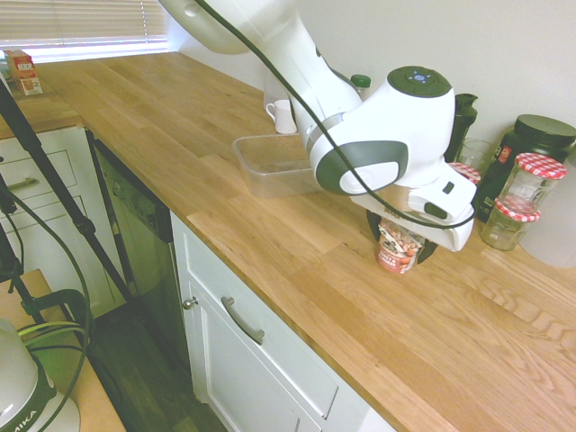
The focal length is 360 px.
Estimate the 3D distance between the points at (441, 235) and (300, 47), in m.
0.321
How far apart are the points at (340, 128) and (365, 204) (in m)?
0.220
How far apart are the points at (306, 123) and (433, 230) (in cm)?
24.4
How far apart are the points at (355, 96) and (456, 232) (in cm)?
22.5
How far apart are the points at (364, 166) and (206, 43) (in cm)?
20.1
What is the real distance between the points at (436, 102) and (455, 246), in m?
0.227
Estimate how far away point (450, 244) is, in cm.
51.2
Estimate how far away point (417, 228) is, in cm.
54.0
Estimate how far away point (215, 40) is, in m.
0.276
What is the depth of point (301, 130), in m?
0.464
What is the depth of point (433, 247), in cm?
55.8
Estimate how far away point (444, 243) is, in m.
0.521
